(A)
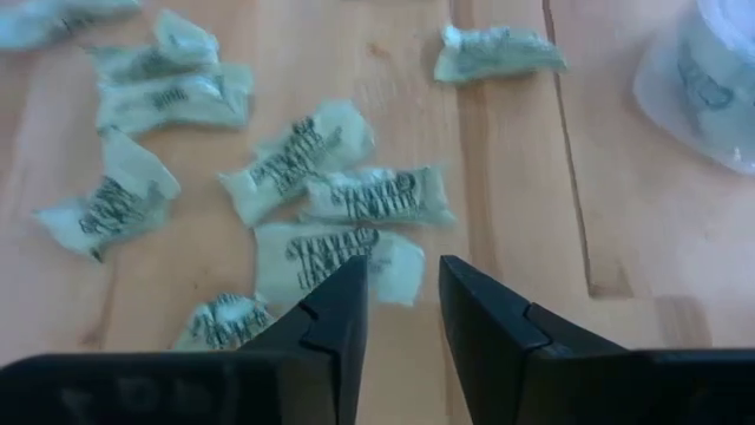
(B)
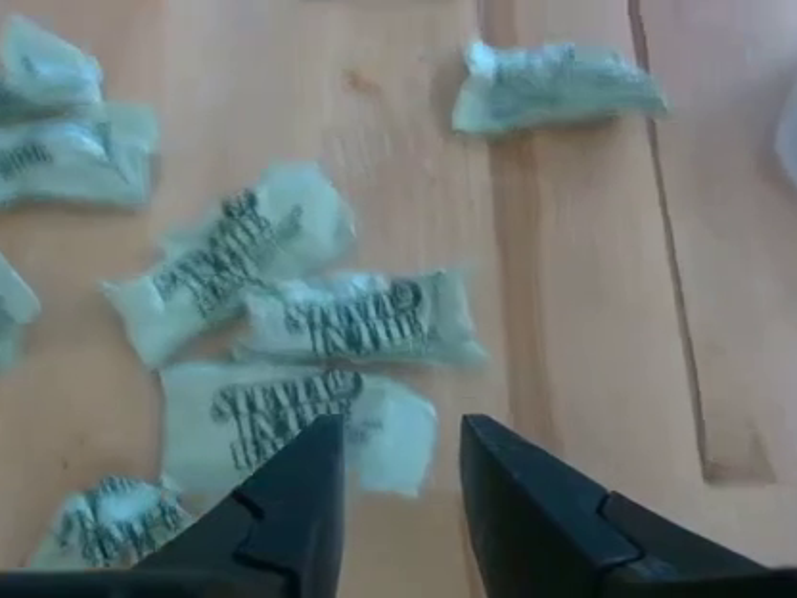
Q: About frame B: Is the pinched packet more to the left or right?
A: Right.
